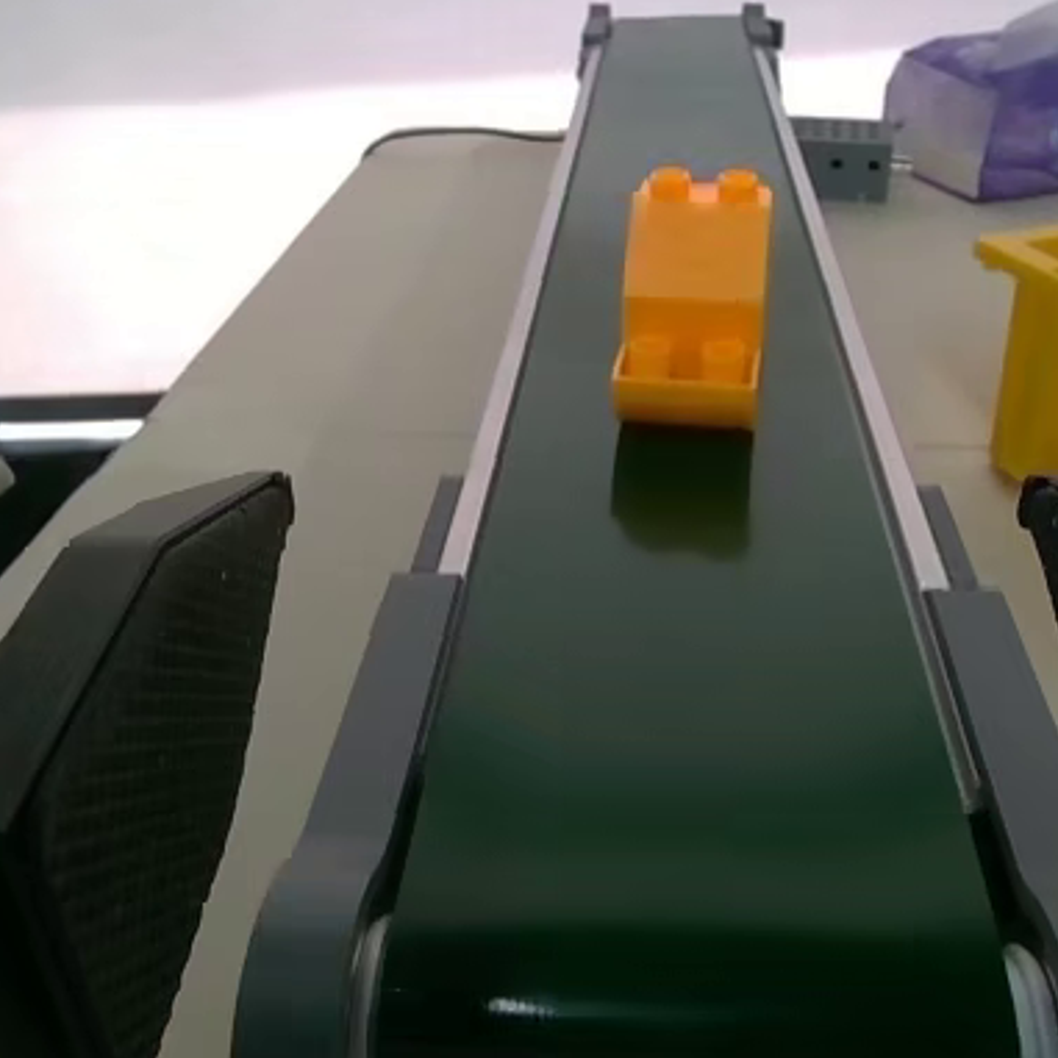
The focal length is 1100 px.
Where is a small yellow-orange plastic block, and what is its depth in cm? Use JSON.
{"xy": [698, 240], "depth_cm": 19.6}
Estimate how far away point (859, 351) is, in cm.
21.7
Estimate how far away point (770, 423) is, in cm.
19.1
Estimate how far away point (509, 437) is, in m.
0.199
